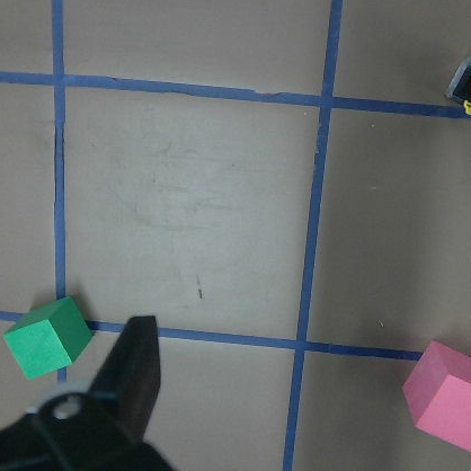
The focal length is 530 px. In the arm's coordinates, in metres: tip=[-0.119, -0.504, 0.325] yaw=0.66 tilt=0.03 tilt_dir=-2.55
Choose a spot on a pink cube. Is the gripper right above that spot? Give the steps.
Pink cube: pixel (446, 406)
Spot straight below the gripper: (307, 168)
Offset right in the picture ~ 0.121 m
Offset up in the picture ~ -0.204 m
Picture right, in the arm's axes = (cos(yaw), sin(yaw)) = (cos(0.66), sin(0.66)) = (0.790, 0.613)
Picture up, in the arm's axes = (-sin(yaw), cos(yaw)) = (-0.613, 0.790)
Move = offset right * picture right + offset up * picture up = 0.121 * (0.790, 0.613) + (-0.204) * (-0.613, 0.790) = (0.221, -0.087) m
Goal = tip + move = (-0.119, -0.504) + (0.221, -0.087) = (0.102, -0.591) m
Length of the move = sqrt(0.221**2 + (-0.087)**2) = 0.238 m
Lined up (within 0.02 m)? 0.238 >= 0.02, so no
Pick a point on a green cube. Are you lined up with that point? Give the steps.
Green cube: pixel (46, 340)
Spot straight below the gripper: (307, 168)
Offset right in the picture ~ -0.232 m
Offset up in the picture ~ -0.146 m
Picture right, in the arm's axes = (cos(yaw), sin(yaw)) = (cos(0.66), sin(0.66)) = (0.790, 0.613)
Picture up, in the arm's axes = (-sin(yaw), cos(yaw)) = (-0.613, 0.790)
Move = offset right * picture right + offset up * picture up = -0.232 * (0.790, 0.613) + (-0.146) * (-0.613, 0.790) = (-0.094, -0.258) m
Goal = tip + move = (-0.119, -0.504) + (-0.094, -0.258) = (-0.213, -0.762) m
Length of the move = sqrt((-0.094)**2 + (-0.258)**2) = 0.275 m
Lined up (within 0.02 m)? 0.275 >= 0.02, so no
